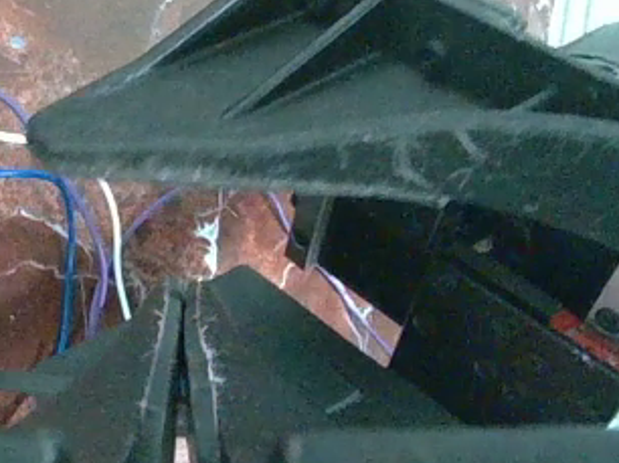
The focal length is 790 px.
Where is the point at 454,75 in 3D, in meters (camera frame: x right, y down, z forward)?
(0.028, -0.031, 0.161)

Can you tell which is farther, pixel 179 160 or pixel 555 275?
pixel 555 275

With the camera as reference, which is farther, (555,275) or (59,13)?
(59,13)

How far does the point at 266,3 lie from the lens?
0.167 metres

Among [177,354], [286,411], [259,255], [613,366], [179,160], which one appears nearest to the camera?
[286,411]

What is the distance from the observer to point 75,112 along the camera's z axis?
0.137 m

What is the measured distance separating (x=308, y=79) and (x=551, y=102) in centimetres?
4.4

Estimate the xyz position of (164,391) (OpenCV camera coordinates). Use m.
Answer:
(-0.017, 0.019, 0.093)

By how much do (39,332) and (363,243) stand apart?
8.9 centimetres

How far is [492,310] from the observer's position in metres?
0.174

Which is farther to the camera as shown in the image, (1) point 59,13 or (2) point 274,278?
(2) point 274,278

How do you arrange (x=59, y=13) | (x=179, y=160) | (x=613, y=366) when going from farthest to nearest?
(x=59, y=13), (x=613, y=366), (x=179, y=160)

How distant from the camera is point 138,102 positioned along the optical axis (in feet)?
0.468

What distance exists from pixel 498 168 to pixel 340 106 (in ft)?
0.099

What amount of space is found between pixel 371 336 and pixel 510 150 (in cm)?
19.4

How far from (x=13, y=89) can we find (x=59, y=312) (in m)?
0.064

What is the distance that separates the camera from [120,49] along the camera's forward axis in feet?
0.813

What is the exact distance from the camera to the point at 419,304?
18.9 centimetres

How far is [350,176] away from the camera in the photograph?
0.140 metres

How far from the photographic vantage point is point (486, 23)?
0.506 feet

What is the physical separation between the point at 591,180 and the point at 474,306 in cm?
4.8

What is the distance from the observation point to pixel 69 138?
0.131m

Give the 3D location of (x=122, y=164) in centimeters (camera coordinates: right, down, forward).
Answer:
(-3.2, -1.1, 13.1)
